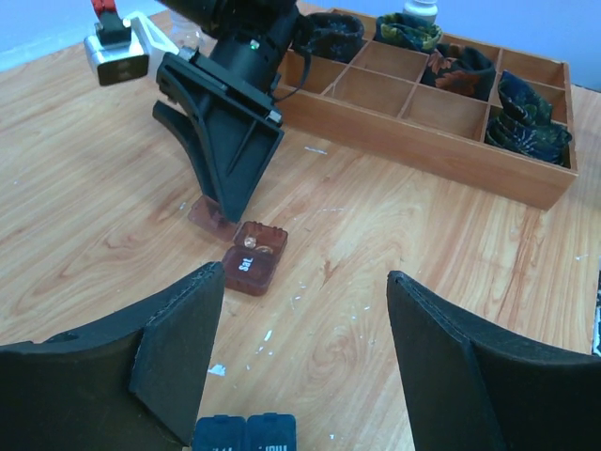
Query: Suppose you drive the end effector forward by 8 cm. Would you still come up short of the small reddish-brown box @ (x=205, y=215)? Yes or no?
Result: yes
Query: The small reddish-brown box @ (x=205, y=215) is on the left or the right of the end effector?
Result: left
